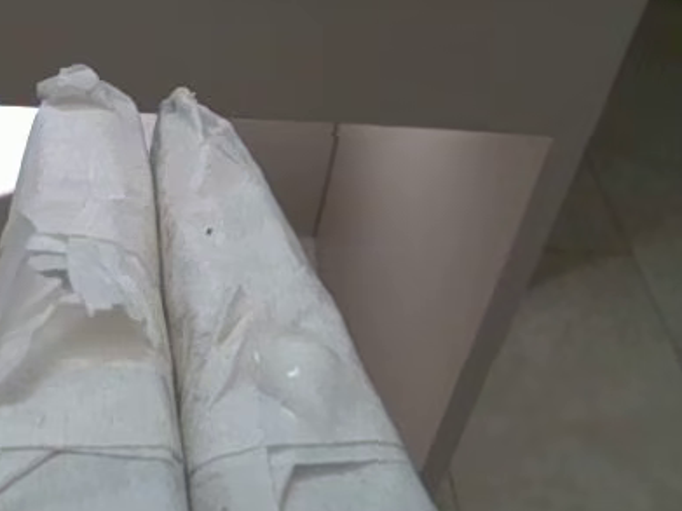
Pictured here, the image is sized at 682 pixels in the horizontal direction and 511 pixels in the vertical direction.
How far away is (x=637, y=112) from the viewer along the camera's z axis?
6.194 ft

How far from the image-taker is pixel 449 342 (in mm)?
647

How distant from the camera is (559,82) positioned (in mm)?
500

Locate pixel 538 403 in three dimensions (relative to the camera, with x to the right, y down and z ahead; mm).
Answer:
(222, 175, 1459)

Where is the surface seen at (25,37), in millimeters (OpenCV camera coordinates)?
(-126, -88, 441)

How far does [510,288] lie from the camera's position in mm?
584

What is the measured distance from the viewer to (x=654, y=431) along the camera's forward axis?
1.471 metres

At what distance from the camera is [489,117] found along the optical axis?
0.508 m

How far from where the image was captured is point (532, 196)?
54.4 centimetres

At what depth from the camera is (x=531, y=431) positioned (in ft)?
4.683

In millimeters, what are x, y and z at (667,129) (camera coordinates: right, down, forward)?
(470, -192, 1868)

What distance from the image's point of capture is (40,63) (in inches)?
17.78
